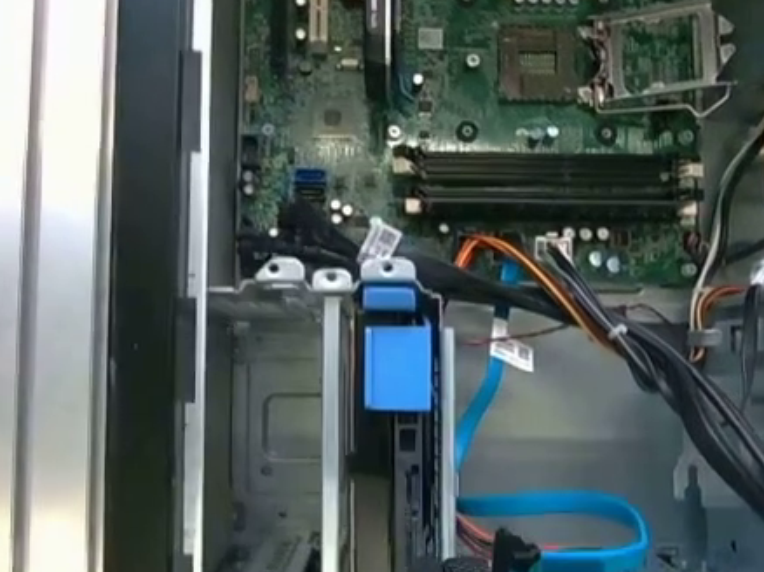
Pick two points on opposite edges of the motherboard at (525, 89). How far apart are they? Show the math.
Real size ≈ 23.4 cm
Edge pixels: (243, 83), (693, 93)
Size in the image = √((693 - 243)² + (93 - 83)²) = 450 px
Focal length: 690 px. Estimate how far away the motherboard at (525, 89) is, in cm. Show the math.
Distance from the camera = focal length × real size / size in the image = 690 × 23.4 / 450 = 35.9 cm
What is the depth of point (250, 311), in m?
0.305
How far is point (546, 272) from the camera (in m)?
0.314
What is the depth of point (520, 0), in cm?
36.7
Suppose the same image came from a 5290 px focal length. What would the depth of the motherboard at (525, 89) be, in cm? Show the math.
Distance from the camera = focal length × real size / size in the image = 5290 × 23.4 / 450 = 275.1 cm
